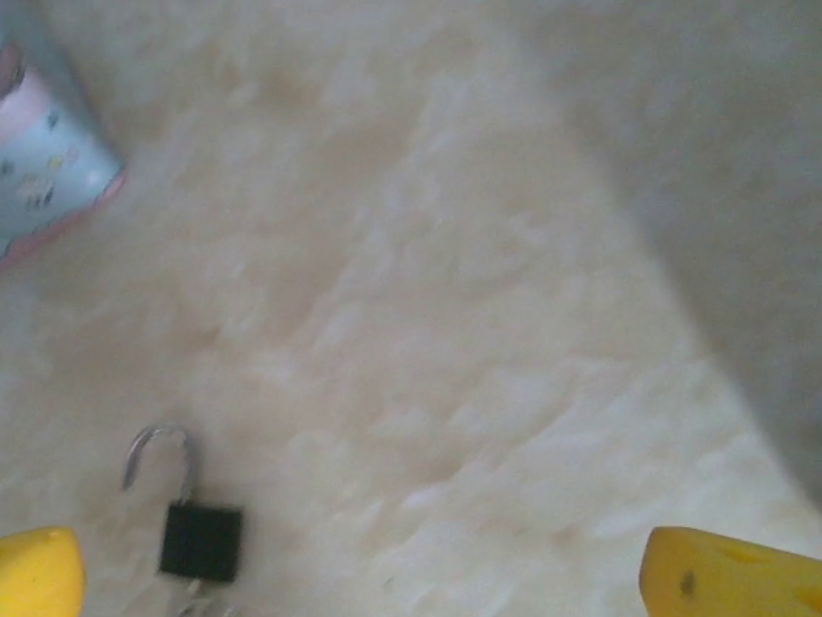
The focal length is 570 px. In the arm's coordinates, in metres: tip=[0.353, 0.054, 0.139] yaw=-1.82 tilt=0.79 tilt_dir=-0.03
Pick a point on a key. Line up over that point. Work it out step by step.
Key: pixel (203, 616)
Spot straight below the gripper: (435, 541)
Gap right in the image ≈ -0.092 m
Gap up in the image ≈ -0.028 m
Image right, in the arm's axes = (cos(yaw), sin(yaw)) = (cos(-1.82), sin(-1.82)) = (-0.247, -0.969)
Image up, in the arm's axes = (-sin(yaw), cos(yaw)) = (0.969, -0.247)
Move = gap right × image right + gap up × image up = -0.092 × (-0.247, -0.969) + (-0.028) × (0.969, -0.247) = (-0.004, 0.096) m
New position = tip + move = (0.353, 0.054) + (-0.004, 0.096) = (0.349, 0.150) m
Length of the move = √((-0.004)² + 0.096²) = 0.096 m
Lined up before moving (within 0.02 m)? 0.096 ≥ 0.02, so no
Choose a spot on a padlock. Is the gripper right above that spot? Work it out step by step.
Padlock: pixel (201, 539)
Spot straight below the gripper: (435, 541)
Gap right in the image ≈ -0.090 m
Gap up in the image ≈ 0.001 m
Image right, in the arm's axes = (cos(yaw), sin(yaw)) = (cos(-1.82), sin(-1.82)) = (-0.247, -0.969)
Image up, in the arm's axes = (-sin(yaw), cos(yaw)) = (0.969, -0.247)
Move = gap right × image right + gap up × image up = -0.090 × (-0.247, -0.969) + 0.001 × (0.969, -0.247) = (0.023, 0.087) m
New position = tip + move = (0.353, 0.054) + (0.023, 0.087) = (0.376, 0.141) m
Length of the move = √(0.023² + 0.087²) = 0.090 m
Lined up (within 0.02 m)? 0.090 ≥ 0.02, so no
